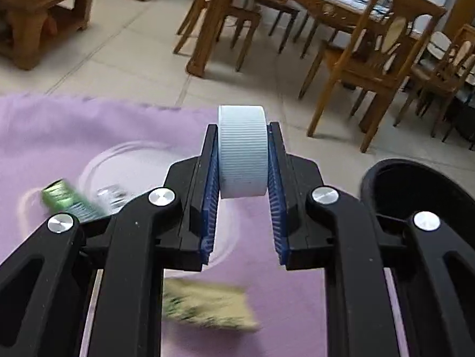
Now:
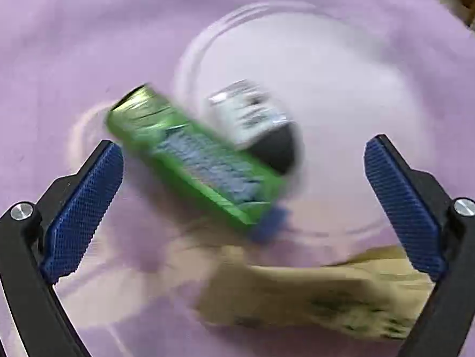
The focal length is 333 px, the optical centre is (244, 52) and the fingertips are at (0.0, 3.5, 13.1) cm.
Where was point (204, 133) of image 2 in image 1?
[91, 208]
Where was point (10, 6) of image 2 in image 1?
out of view
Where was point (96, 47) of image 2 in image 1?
[36, 155]
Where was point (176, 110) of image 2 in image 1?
[77, 194]
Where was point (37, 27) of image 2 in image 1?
out of view
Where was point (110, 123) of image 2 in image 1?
[43, 197]
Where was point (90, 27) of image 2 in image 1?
[32, 143]
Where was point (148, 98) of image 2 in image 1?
[63, 186]
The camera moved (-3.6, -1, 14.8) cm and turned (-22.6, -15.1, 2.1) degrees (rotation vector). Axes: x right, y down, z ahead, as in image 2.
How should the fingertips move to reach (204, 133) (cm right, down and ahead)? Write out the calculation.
In image 1: (91, 208)
Lens distortion: too large to triangulate
Depth ~ 13.6 cm
Right of the camera = (x - centre x) * depth / focal length = (204 - 244) * 13.6 / 333 = -1.6 cm
Down from the camera = (y - centre y) * depth / focal length = (133 - 52) * 13.6 / 333 = 3.3 cm
Offset = (right, down, depth) - fingertips = (-1.6, 3.3, 13.6) - (0.0, 3.5, 13.1) = (-1.6, -0.2, 0.5) cm
Between the fingers? maybe
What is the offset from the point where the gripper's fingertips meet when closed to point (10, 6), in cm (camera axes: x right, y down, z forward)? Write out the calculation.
In image 1: out of view, so can't triangulate
Depth ~ 19.1 cm
Right of the camera ~ -16.5 cm
Down from the camera ~ -3.3 cm
Offset = (right, down, depth) - fingertips = (-16.5, -3.3, 19.1) - (0.0, 3.5, 13.1) = (-16.5, -6.8, 6.0) cm
Between the fingers? no
